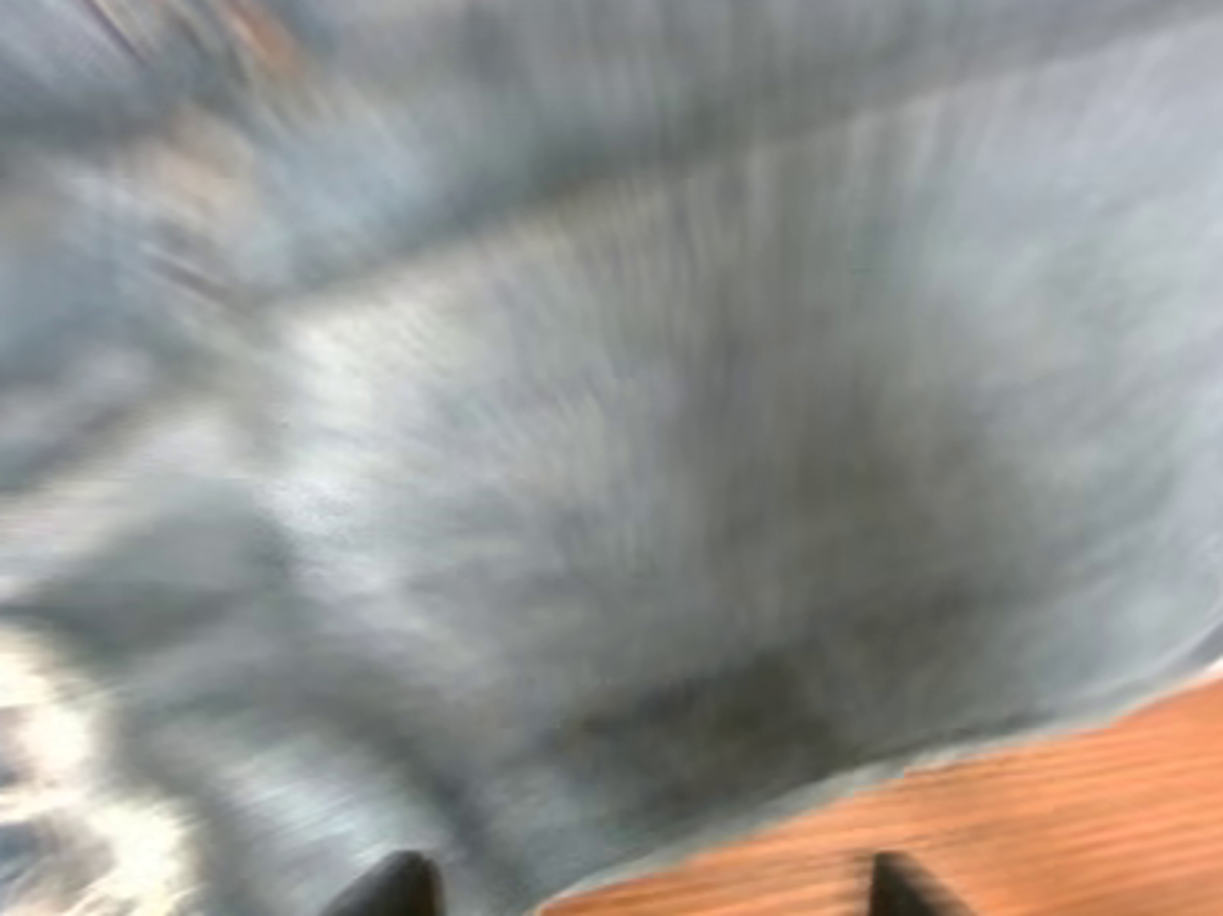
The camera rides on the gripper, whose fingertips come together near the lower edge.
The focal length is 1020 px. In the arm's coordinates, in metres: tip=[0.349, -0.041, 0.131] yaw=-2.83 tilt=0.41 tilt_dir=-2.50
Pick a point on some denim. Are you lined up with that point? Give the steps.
Denim: pixel (489, 420)
Going straight down, the gripper lands at: (404, 499)
Offset right in the image ≈ 0.020 m
Offset up in the image ≈ 0.016 m
Image right, in the arm's axes = (cos(yaw), sin(yaw)) = (cos(-2.83), sin(-2.83)) = (-0.952, -0.307)
Image up, in the arm's axes = (-sin(yaw), cos(yaw)) = (0.307, -0.952)
Move = offset right * image right + offset up * image up = 0.020 * (-0.952, -0.307) + 0.016 * (0.307, -0.952) = (-0.014, -0.021) m
Target = tip + move = (0.349, -0.041) + (-0.014, -0.021) = (0.335, -0.062) m
Distance to move = sqrt((-0.014)^2 + (-0.021)^2) = 0.025 m
Lined up (within 0.02 m)? 0.025 >= 0.02, so no
